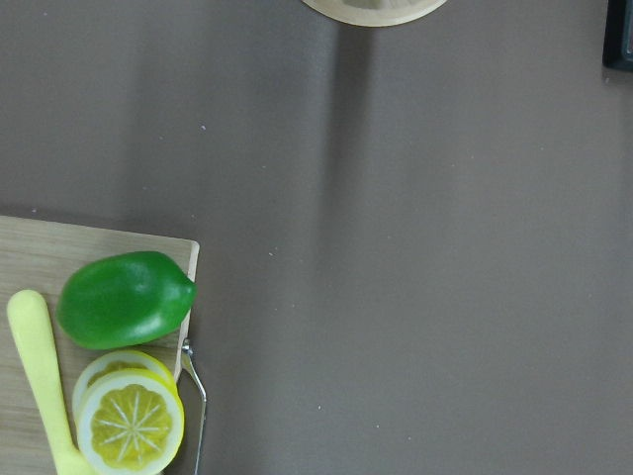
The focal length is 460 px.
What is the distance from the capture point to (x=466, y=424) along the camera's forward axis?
0.969 ft

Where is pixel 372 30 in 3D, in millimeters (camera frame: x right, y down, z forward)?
(36, -136, 302)

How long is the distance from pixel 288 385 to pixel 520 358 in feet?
0.500

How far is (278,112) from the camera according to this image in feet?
0.972

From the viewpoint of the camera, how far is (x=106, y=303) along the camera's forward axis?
8.97 inches

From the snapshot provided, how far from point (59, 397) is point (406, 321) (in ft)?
0.690

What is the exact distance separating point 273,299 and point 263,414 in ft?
0.237

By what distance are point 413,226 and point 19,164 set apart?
25.3 centimetres

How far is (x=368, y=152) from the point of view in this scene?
0.979 feet

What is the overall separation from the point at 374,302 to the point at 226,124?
14.9cm

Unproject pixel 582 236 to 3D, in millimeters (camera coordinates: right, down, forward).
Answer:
(176, 0, 304)

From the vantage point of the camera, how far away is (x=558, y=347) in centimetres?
30.1

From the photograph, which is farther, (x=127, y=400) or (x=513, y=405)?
(x=513, y=405)

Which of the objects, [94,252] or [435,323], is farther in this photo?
[435,323]

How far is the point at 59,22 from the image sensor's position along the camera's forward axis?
0.291m

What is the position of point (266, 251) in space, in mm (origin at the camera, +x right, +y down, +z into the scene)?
(-33, 10, 292)

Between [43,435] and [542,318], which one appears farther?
[542,318]

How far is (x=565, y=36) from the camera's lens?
30.9 cm

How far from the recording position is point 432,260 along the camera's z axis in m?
0.298

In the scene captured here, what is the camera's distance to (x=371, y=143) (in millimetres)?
299

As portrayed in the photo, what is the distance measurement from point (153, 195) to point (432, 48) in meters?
0.206
